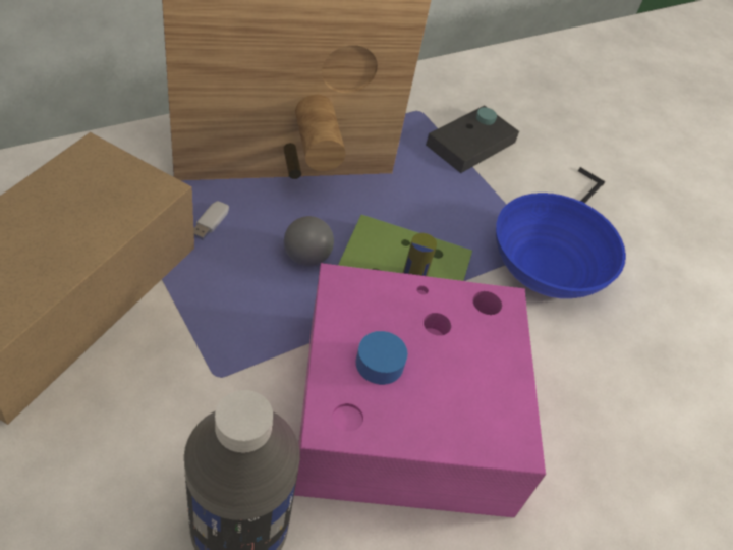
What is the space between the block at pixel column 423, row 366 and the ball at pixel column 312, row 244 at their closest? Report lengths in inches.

about 1.8 inches

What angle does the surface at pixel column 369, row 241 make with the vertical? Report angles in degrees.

about 90°

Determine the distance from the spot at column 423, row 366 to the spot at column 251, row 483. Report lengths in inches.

about 6.4 inches

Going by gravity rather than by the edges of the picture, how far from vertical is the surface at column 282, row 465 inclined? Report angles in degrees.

about 34°

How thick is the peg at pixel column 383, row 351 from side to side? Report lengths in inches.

about 1.3 inches

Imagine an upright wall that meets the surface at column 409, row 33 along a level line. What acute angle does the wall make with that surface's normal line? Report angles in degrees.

about 90°

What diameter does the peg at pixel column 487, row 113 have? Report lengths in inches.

about 0.8 inches

